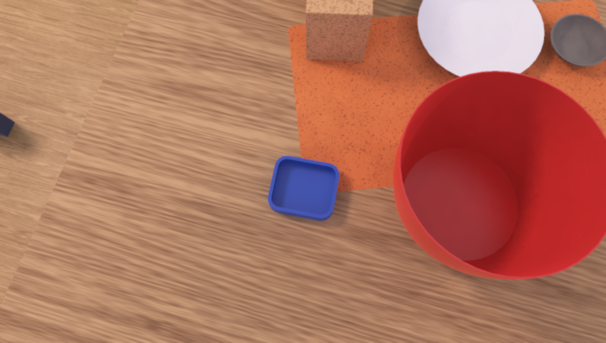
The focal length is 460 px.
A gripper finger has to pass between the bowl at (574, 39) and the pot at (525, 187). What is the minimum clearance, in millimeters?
about 179 mm
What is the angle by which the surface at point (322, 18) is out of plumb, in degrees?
about 0 deg
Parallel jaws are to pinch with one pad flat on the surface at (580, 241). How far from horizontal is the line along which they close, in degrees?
about 5 deg
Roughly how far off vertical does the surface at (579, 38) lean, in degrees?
about 88 deg
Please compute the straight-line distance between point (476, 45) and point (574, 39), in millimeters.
about 157 mm
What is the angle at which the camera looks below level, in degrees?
about 73 deg
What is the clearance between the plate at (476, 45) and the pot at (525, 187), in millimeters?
about 91 mm
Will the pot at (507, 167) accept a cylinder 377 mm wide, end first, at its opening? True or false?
false
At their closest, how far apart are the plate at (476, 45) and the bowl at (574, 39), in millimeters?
about 9 mm
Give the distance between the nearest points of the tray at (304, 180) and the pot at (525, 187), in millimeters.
about 80 mm
